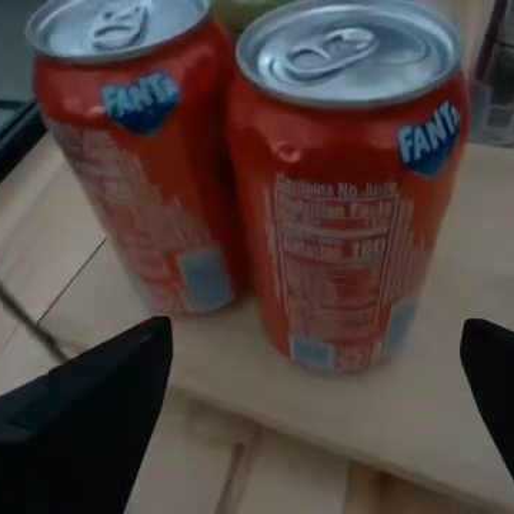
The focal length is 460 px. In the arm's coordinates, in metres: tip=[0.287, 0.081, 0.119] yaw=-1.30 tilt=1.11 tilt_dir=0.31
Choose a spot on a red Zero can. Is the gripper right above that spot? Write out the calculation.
Red Zero can: pixel (349, 116)
Where the gripper would land: (327, 502)
Error right in the image ≈ 0.009 m
Error up in the image ≈ 0.031 m
Image right, in the arm's axes = (cos(yaw), sin(yaw)) = (cos(-1.30), sin(-1.30)) = (0.267, -0.964)
Image up, in the arm's axes = (-sin(yaw), cos(yaw)) = (0.964, 0.267)
Move = error right × image right + error up × image up = 0.009 × (0.267, -0.964) + 0.031 × (0.964, 0.267) = (0.032, 0.000) m
New position = tip + move = (0.287, 0.081) + (0.032, 0.000) = (0.319, 0.081) m
Length of the move = √(0.032² + 0.000²) = 0.032 m
Lined up (within 0.02 m)? 0.032 ≥ 0.02, so no
